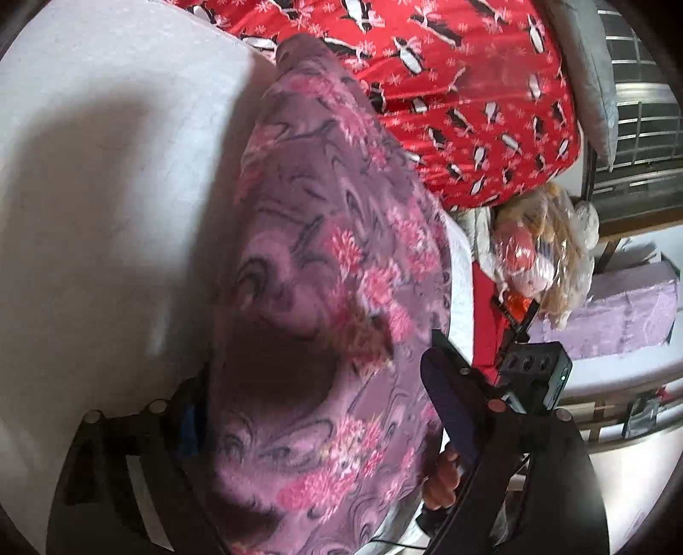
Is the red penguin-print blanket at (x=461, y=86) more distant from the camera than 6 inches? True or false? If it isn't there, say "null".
true

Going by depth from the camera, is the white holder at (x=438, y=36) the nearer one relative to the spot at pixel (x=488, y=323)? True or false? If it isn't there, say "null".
null

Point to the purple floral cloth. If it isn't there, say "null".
(x=333, y=264)

